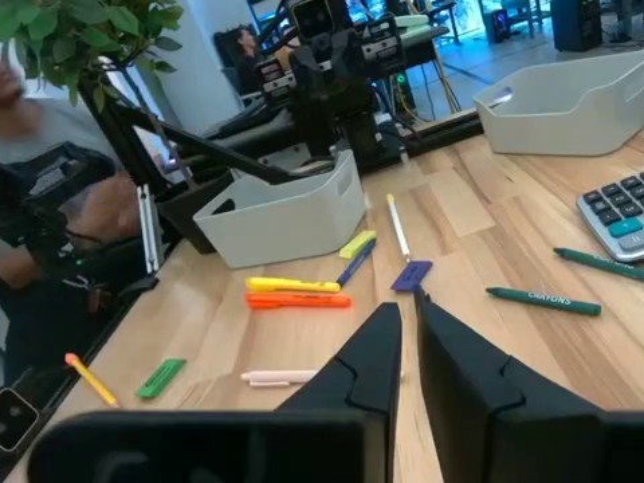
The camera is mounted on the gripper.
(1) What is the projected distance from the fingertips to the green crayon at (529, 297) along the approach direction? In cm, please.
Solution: Approx. 20.1 centimeters.
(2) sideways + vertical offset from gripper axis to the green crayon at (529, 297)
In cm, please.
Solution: 10.8 centimeters right / 9.7 centimeters down.
